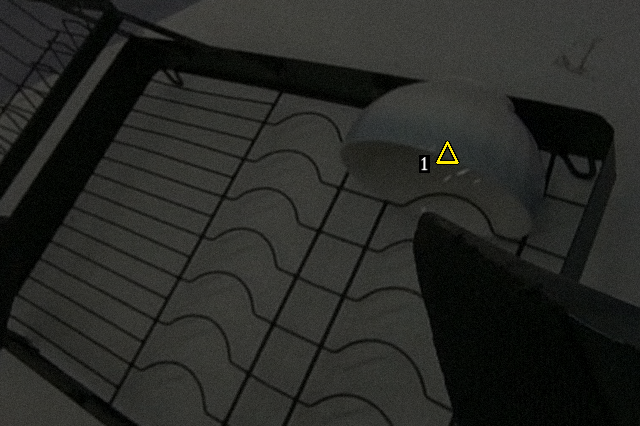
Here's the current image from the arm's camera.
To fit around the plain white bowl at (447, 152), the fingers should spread 4.1in.
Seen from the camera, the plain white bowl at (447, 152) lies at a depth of 13.3in.
